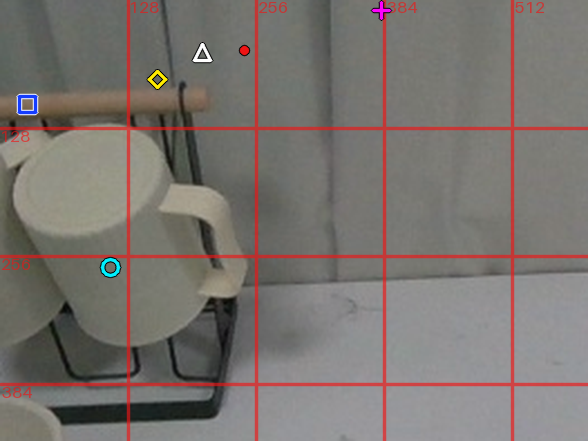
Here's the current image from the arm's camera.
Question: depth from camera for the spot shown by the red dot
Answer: 55.0 cm

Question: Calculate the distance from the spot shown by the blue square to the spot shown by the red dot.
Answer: 12.8 cm

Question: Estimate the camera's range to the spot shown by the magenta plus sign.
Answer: 52.7 cm

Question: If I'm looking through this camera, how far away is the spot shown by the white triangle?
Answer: 54.6 cm

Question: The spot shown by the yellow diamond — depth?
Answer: 55.5 cm

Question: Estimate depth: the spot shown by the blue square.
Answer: 51.9 cm

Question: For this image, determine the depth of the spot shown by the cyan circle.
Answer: 45.2 cm

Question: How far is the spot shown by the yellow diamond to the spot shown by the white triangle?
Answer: 3.3 cm

